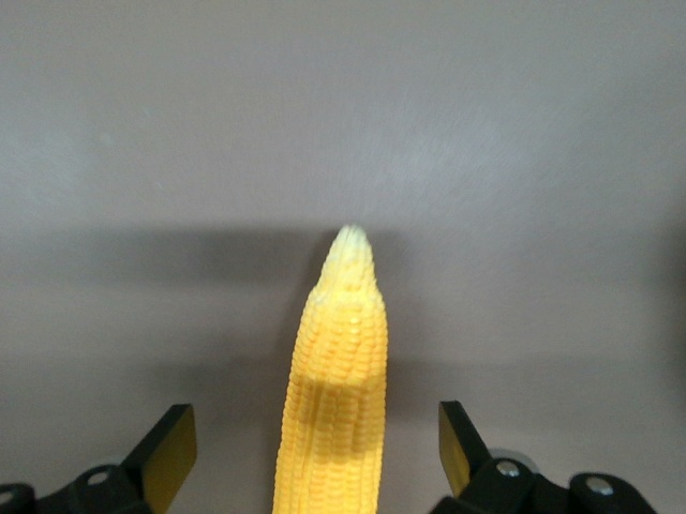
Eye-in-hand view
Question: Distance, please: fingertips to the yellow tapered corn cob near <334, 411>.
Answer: About 0.7 cm straight-line.

